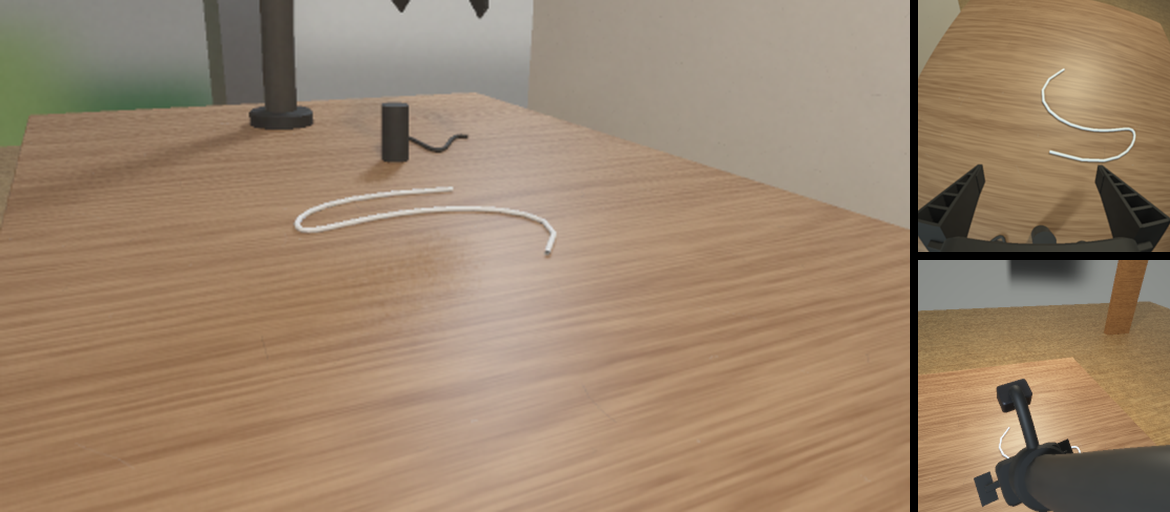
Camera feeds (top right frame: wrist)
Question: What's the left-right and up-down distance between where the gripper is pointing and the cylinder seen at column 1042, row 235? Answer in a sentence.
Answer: Move 0.3 cm right and 12.6 cm down.

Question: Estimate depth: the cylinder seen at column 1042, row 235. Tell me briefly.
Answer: Around 21.8 cm.

